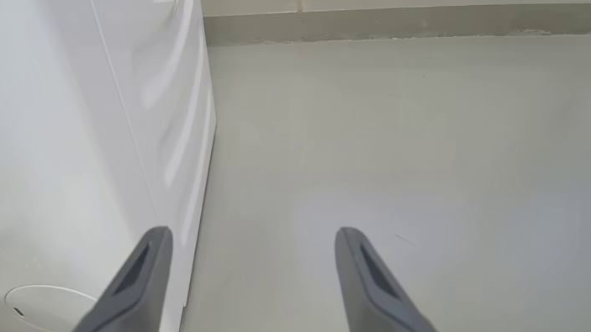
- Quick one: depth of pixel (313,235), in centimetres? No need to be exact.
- 53 cm from the camera.
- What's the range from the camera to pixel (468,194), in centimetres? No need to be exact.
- Depth: 59 cm.
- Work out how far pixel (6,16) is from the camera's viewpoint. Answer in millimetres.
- 178 mm.
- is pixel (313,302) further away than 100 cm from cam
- nope
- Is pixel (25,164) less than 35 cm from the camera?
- yep
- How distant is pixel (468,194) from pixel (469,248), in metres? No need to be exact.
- I get 0.09 m.
